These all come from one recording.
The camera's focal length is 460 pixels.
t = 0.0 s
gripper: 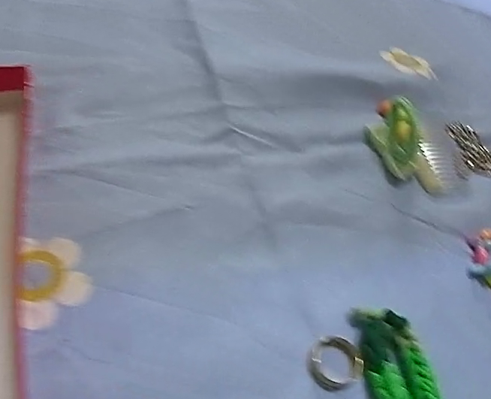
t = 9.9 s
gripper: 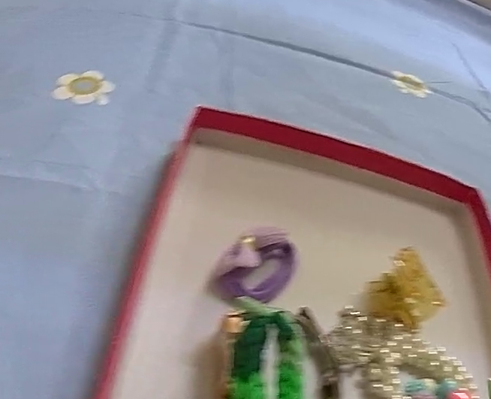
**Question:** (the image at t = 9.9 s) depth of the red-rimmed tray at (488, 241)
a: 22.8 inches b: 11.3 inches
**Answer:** b

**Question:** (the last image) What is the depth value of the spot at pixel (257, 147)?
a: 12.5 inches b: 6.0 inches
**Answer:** a

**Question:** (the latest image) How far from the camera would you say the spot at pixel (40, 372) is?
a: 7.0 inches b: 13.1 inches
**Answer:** a

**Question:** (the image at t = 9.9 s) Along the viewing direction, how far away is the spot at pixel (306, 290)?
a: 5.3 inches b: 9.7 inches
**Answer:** b

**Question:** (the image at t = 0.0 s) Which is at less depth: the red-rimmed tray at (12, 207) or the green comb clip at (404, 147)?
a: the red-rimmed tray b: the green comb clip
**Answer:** a

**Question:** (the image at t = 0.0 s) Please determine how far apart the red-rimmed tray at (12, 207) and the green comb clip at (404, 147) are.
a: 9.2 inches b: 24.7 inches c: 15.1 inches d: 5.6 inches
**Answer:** a

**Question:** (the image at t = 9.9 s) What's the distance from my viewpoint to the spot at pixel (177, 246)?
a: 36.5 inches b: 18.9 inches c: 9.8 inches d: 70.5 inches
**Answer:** c

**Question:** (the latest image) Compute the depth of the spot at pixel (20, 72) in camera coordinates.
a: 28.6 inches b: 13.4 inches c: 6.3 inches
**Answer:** b

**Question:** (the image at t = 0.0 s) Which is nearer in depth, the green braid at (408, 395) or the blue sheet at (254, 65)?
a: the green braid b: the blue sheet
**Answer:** a

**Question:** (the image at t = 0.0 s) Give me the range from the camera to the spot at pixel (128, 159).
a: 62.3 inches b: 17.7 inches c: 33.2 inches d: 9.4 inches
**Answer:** d

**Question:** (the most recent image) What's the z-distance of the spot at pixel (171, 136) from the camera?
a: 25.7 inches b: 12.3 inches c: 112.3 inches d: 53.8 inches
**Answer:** b

